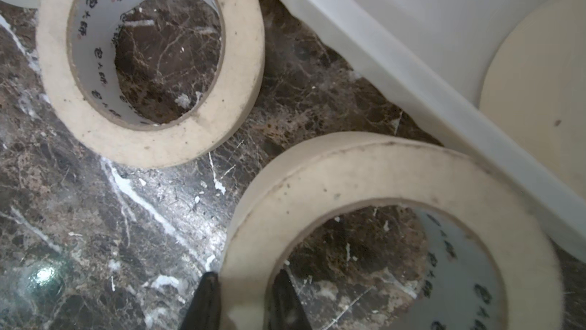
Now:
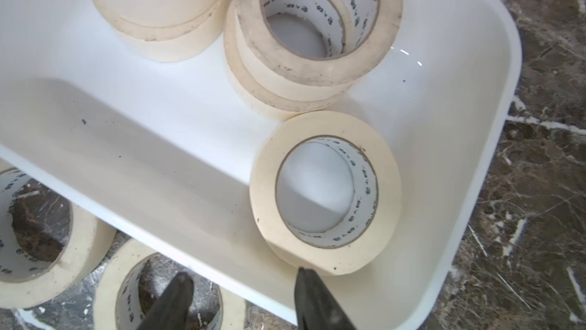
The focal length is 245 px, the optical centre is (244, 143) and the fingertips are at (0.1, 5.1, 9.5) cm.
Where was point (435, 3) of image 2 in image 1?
out of view
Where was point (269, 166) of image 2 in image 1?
out of view
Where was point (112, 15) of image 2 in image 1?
out of view
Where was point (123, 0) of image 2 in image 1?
out of view
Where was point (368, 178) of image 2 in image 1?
out of view
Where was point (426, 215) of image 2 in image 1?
out of view
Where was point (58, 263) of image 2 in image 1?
[193, 116]
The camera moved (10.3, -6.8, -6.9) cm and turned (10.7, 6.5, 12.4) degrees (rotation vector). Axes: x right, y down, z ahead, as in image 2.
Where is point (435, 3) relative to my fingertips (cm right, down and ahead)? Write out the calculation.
Match in image 1: out of view, so can't triangulate
Depth ≈ 19.0 cm
Right of the camera ≈ 14.9 cm
Down from the camera ≈ -10.2 cm
Offset = (right, down, depth) - fingertips = (14.9, -10.2, 19.0) - (0.1, 5.1, 9.5) = (14.8, -15.3, 9.5) cm
Would closing now pinch that exact spot? no
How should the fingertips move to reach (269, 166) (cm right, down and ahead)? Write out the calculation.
Match in image 1: out of view, so can't triangulate
Depth ≈ 19.0 cm
Right of the camera ≈ 1.9 cm
Down from the camera ≈ 1.6 cm
Offset = (right, down, depth) - fingertips = (1.9, 1.6, 19.0) - (0.1, 5.1, 9.5) = (1.8, -3.5, 9.5) cm
Would closing now pinch that exact spot? no
